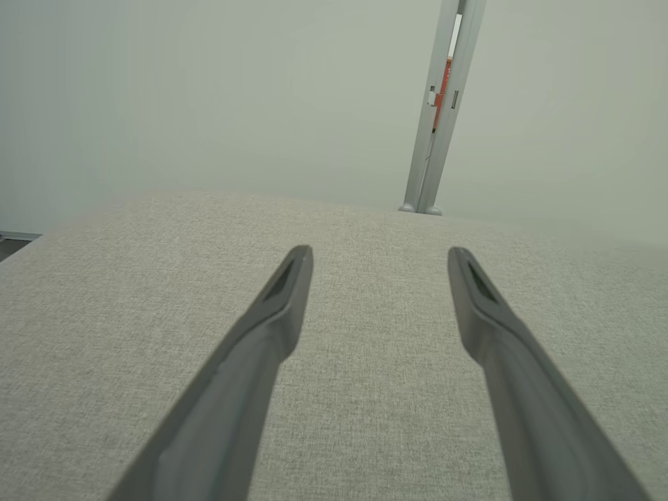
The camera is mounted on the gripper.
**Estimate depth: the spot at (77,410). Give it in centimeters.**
20.1 cm

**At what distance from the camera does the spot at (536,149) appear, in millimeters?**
692 mm

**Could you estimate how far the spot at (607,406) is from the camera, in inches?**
8.3 in

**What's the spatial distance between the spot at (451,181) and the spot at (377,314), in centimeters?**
56.9 cm

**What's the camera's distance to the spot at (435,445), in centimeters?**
19.1 cm

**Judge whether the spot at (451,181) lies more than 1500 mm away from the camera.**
no

